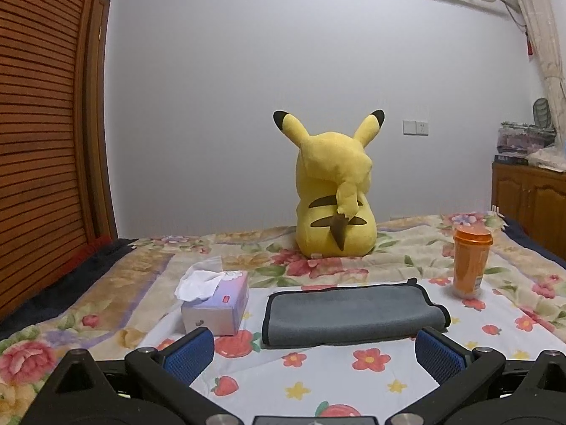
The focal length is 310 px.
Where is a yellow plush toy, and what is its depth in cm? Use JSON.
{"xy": [336, 219], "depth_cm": 80.8}
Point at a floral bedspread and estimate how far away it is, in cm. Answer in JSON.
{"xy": [111, 318], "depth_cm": 52.3}
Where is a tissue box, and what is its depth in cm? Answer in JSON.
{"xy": [221, 312], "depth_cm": 46.8}
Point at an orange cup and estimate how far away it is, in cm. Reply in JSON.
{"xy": [471, 240], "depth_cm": 53.2}
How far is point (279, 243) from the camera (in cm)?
99.8
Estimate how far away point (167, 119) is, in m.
1.589
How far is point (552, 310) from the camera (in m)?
0.510
